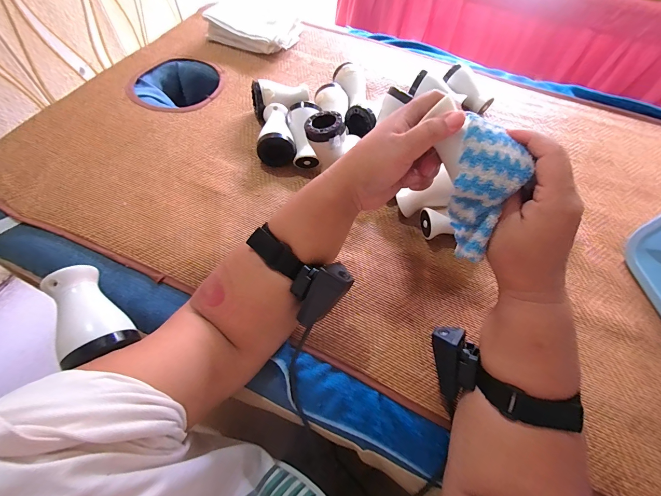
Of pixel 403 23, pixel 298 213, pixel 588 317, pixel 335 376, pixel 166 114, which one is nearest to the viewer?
pixel 298 213

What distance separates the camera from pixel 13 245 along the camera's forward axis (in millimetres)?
405

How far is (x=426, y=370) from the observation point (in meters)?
0.349

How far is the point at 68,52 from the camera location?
0.935 meters

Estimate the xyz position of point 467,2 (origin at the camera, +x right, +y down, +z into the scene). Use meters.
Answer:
(0.447, -0.798, 0.987)

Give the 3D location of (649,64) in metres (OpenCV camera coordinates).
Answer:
(0.960, -0.552, 0.913)

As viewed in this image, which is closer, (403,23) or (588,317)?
(588,317)

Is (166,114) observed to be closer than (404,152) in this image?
No

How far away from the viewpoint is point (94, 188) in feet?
1.442

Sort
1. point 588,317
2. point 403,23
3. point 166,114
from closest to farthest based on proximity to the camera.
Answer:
point 588,317, point 166,114, point 403,23

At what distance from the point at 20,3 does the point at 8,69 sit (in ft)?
0.570

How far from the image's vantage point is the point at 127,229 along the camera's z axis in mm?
406

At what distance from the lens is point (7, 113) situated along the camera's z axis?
831 millimetres

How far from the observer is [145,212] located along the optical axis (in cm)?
42.2

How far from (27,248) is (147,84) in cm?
35.1

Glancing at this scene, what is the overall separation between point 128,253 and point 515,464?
0.471m

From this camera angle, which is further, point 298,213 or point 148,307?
point 148,307

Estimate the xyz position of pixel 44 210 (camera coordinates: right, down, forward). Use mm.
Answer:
(-388, -51, 412)

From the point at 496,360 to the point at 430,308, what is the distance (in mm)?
112

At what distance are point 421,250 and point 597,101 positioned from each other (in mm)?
545

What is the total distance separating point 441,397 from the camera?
34.0 centimetres

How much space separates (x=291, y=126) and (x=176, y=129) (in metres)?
0.194

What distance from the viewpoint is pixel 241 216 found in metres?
0.430
